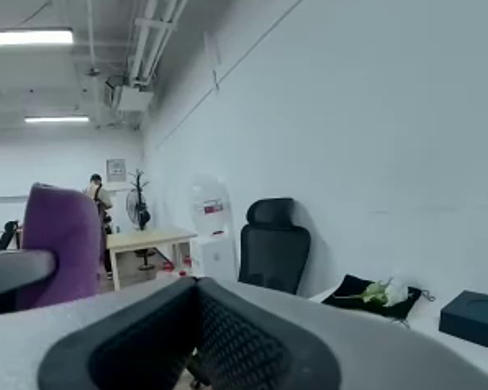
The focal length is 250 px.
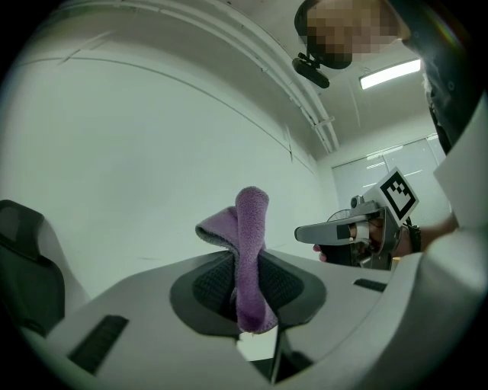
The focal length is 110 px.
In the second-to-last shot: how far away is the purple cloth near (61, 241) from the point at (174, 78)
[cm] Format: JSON {"value_cm": 342}
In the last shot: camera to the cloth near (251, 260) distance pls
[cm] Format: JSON {"value_cm": 9}
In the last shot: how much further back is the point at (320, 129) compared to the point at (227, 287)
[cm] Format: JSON {"value_cm": 139}
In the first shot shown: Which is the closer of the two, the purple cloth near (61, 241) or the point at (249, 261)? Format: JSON {"value": "purple cloth near (61, 241)"}
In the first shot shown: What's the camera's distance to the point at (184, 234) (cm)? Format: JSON {"value_cm": 279}
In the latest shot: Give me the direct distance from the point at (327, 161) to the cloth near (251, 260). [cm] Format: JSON {"value_cm": 269}
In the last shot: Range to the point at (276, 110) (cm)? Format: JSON {"value_cm": 148}
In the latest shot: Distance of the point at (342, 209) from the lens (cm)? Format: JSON {"value_cm": 173}
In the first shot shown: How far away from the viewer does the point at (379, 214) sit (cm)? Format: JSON {"value_cm": 97}
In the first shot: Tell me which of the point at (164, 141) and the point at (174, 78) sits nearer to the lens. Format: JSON {"value": "point at (174, 78)"}
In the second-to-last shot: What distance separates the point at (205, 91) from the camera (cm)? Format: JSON {"value_cm": 226}
